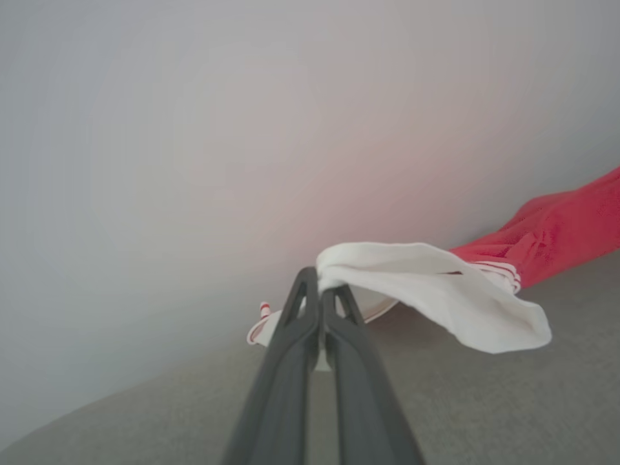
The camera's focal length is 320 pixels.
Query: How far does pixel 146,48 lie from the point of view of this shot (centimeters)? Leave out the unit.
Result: 24.3
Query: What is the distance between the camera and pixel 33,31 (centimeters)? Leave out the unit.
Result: 24.4
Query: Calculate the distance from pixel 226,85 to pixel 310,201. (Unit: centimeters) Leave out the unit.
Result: 14.5
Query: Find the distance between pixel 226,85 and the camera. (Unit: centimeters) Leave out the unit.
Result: 26.5
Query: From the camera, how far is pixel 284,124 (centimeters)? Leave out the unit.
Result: 29.5
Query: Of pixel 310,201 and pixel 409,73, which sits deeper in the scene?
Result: pixel 310,201
